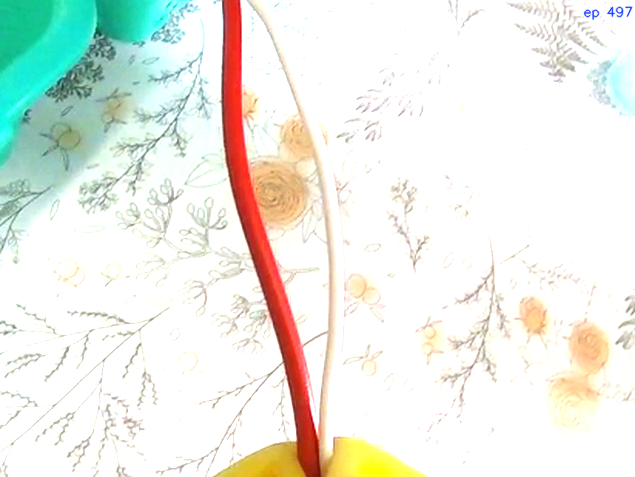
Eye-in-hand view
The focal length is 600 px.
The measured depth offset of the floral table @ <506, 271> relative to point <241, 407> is 0.069 meters.
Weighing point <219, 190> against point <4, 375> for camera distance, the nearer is point <4, 375>.
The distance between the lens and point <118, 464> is 0.253 meters.
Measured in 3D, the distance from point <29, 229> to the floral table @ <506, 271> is 0.252 meters.
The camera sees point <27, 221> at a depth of 0.275 meters.
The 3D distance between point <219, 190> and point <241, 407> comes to 0.109 meters.
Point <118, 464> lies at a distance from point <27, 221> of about 0.117 meters.
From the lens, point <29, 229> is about 0.274 meters away.
